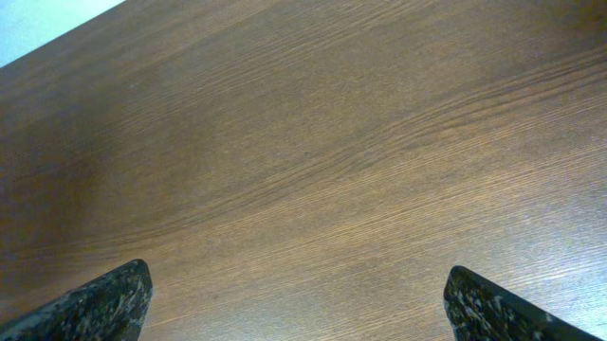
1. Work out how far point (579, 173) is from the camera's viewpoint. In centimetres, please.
31 centimetres
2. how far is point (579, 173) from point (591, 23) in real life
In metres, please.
0.17 metres
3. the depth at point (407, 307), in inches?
13 inches
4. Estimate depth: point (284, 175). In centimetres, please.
39 centimetres
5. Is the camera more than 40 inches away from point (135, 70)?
no
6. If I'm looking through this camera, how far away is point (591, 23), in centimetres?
33 centimetres
